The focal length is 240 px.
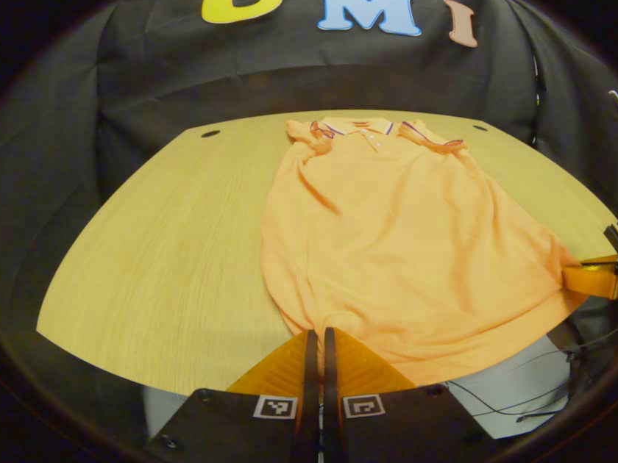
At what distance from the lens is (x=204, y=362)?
0.147 m

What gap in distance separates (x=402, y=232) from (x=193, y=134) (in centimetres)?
70.5

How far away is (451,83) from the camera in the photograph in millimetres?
581

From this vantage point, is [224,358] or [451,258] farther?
[451,258]

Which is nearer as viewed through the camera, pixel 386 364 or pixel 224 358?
pixel 386 364

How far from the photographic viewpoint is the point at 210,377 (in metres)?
0.138

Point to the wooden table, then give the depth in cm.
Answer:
(165, 251), 24.7 cm

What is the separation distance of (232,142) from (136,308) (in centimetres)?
46.6

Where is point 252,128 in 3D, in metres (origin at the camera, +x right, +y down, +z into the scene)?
(-0.159, -0.321, 0.583)

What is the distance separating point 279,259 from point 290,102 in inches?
29.25

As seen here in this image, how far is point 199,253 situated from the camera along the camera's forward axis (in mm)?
242

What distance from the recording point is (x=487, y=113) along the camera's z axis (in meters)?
0.575

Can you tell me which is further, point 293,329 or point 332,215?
point 332,215

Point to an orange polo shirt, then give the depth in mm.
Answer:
[407,244], 223 mm

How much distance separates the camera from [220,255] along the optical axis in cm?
23.8

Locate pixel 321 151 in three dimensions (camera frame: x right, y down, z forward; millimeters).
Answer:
(22, -164, 398)

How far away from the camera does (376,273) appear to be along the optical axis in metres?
0.201

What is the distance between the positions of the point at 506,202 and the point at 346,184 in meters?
0.239

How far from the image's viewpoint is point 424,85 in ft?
2.090
